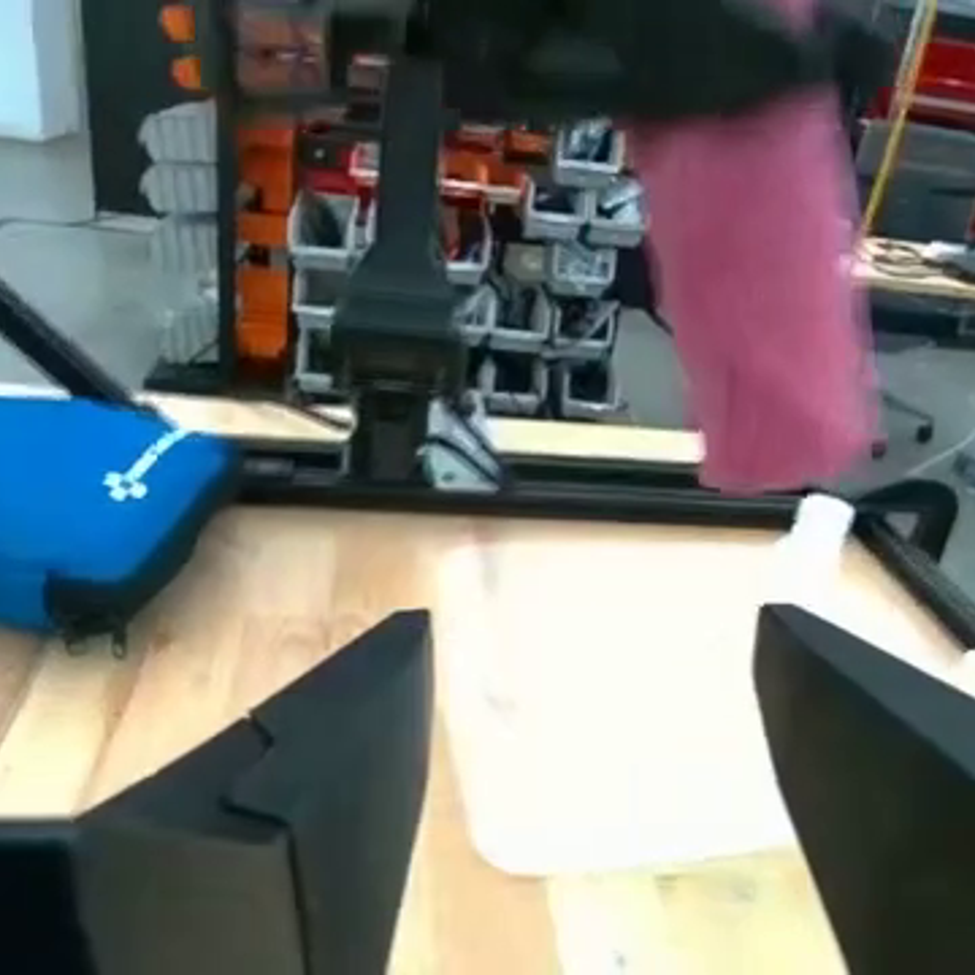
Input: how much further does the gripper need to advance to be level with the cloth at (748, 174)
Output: 8.3 centimetres
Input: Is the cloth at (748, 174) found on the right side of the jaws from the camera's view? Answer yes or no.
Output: yes
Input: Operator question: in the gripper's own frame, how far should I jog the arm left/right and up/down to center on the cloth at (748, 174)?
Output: 3.6 centimetres right; 5.4 centimetres up
